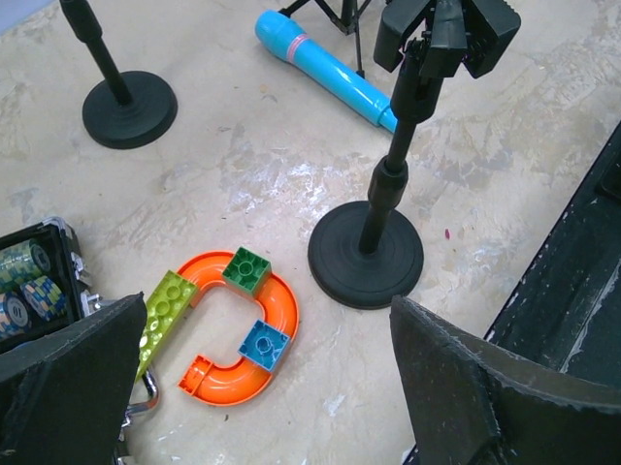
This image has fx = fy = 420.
**How far do I shift left or right to line up with the curved orange plastic track near (218, 385)?**
5.1 cm left

**how far ahead of the gripper tips is the curved orange plastic track near (218, 385) along its axis**
approx. 5.8 cm

